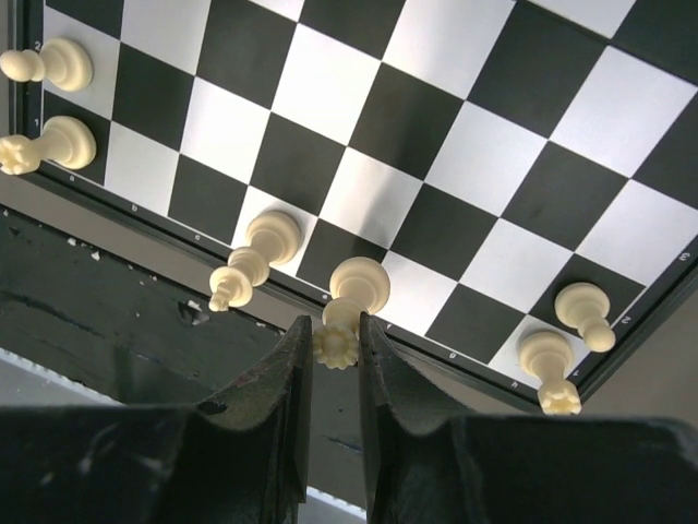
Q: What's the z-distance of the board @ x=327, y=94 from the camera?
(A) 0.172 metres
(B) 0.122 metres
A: A
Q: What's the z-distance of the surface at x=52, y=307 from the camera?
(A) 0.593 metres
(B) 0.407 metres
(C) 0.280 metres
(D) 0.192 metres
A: C
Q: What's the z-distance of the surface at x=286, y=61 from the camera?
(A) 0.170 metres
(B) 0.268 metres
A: A
